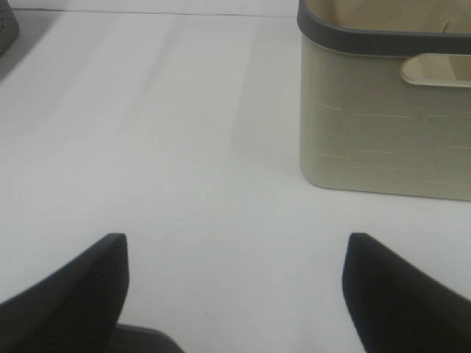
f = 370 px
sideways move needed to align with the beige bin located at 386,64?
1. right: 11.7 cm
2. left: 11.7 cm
1.
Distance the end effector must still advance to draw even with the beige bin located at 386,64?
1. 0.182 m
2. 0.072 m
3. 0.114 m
1.
